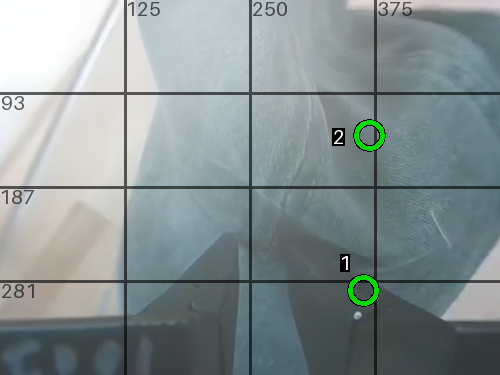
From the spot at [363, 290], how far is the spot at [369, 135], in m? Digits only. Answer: 0.063
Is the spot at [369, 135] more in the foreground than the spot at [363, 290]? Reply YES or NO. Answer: NO
